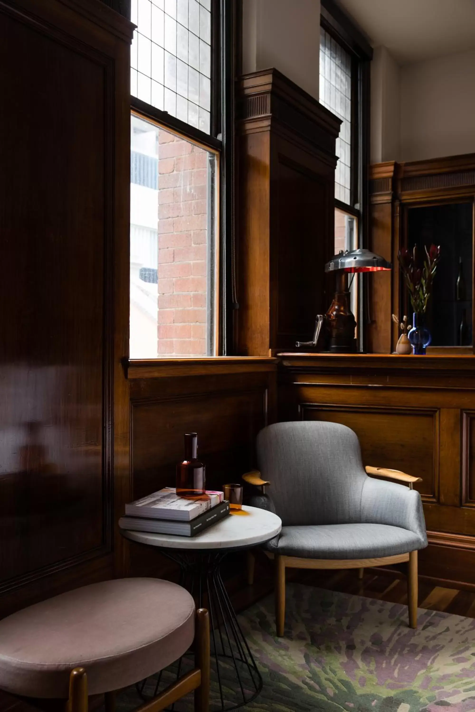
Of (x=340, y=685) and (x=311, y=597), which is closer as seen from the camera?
(x=340, y=685)

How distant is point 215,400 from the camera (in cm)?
296

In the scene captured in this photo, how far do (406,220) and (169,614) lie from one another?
15.2 feet

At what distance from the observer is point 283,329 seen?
12.1 ft

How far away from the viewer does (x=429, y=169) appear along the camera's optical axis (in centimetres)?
545

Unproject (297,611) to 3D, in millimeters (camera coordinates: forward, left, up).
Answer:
(2818, -256, -1097)

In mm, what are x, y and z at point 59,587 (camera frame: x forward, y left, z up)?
(2033, 553, -719)

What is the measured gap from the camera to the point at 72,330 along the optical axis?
208 cm

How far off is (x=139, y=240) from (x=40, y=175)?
895 millimetres

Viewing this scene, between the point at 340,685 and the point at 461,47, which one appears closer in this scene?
the point at 340,685

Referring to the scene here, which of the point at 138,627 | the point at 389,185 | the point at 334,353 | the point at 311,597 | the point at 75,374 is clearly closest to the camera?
the point at 138,627

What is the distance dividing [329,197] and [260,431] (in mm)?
1826

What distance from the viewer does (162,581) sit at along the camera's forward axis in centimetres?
192

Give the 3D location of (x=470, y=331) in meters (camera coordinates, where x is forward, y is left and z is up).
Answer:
(5.50, -1.96, 0.20)

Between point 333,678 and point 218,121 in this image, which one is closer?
point 333,678

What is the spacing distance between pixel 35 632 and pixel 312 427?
1.80 m

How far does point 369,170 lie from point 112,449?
4063mm

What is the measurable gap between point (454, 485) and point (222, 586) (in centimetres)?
152

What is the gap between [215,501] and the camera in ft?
7.14

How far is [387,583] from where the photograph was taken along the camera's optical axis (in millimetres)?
3182

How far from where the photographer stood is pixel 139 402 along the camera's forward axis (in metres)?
2.44

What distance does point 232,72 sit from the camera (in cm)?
341

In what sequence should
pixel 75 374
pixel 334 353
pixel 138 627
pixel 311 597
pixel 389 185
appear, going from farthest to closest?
pixel 389 185 → pixel 334 353 → pixel 311 597 → pixel 75 374 → pixel 138 627
